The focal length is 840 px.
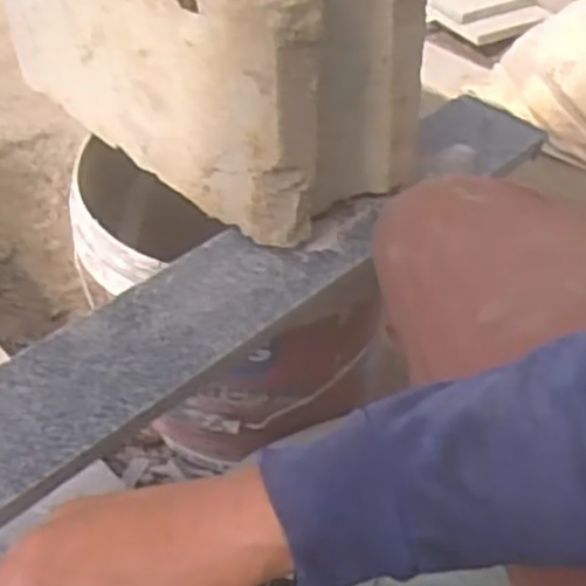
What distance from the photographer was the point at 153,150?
2.183ft

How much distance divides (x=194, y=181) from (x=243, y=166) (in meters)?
0.07

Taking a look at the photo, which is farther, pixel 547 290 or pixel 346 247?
pixel 346 247

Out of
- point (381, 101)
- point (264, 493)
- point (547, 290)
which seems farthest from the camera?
point (381, 101)

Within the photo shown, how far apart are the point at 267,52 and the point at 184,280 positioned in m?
0.18

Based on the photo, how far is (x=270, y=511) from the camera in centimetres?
33.9

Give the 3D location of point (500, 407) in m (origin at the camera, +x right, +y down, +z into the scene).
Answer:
(0.087, 0.048, 0.354)

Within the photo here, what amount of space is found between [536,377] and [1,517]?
300 mm

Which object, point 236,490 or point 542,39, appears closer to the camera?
point 236,490

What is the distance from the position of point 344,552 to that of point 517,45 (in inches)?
45.25

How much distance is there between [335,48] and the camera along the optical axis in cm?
56.7

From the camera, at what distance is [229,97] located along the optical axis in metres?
0.55

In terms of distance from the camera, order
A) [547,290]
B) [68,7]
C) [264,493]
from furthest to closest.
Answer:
[68,7]
[547,290]
[264,493]

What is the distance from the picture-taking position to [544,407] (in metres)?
0.35

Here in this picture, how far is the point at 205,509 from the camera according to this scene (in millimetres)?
344

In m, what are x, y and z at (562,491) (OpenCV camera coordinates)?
(0.109, 0.079, 0.340)

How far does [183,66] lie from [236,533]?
35.8 centimetres

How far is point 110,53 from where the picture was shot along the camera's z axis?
653 mm

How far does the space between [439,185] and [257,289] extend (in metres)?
0.14

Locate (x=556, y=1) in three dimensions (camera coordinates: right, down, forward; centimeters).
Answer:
(47.3, -52.4, 146.0)

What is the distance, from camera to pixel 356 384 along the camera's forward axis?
32.49 inches

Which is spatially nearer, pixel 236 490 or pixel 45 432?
pixel 236 490

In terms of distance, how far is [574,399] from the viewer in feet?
1.14
